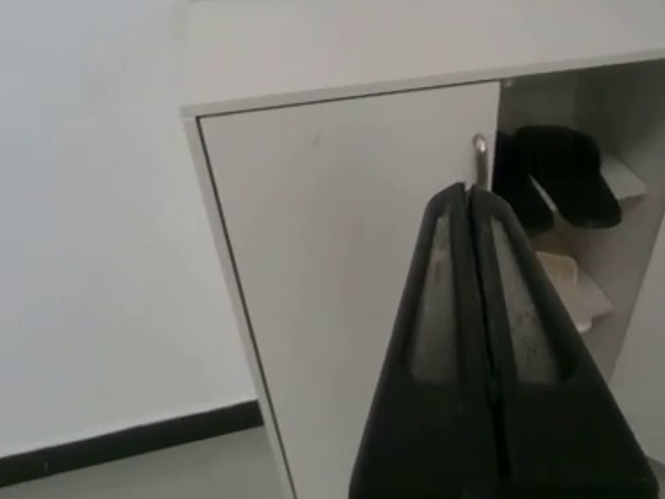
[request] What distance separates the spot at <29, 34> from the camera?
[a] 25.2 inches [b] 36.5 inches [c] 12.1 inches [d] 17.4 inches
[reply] [a]
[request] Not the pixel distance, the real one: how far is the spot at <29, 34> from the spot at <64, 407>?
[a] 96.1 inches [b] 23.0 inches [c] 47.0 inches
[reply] [b]
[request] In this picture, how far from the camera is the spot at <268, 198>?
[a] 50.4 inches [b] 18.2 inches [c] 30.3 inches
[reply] [b]
